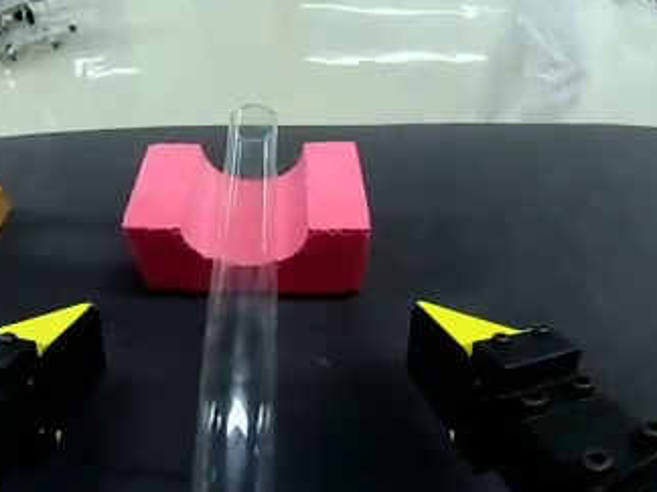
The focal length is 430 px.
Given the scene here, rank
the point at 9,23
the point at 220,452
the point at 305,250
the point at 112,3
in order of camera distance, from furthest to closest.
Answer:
the point at 112,3, the point at 9,23, the point at 305,250, the point at 220,452

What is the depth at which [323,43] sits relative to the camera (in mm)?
2209

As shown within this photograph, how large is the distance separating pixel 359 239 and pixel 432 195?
7.5 centimetres

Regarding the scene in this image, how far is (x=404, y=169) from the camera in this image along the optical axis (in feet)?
0.691

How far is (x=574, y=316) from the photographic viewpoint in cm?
15.2

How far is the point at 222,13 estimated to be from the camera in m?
2.541

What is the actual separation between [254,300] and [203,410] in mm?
39

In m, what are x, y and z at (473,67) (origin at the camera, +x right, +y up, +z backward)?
(0.817, 0.923, -2.094)

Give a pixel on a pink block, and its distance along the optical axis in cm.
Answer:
(315, 223), 13.4 cm

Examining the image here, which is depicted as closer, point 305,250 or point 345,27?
point 305,250

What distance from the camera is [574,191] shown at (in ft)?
0.668

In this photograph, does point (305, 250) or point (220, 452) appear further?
point (305, 250)

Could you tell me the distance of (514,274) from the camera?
16.7cm

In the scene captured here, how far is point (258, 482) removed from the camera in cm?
10.9

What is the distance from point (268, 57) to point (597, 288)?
2.188 meters

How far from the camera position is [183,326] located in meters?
0.144

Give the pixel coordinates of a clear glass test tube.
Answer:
[236, 379]

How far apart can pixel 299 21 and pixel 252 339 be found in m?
2.720

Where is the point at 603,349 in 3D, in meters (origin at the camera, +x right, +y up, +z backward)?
(0.109, -0.046, -0.141)
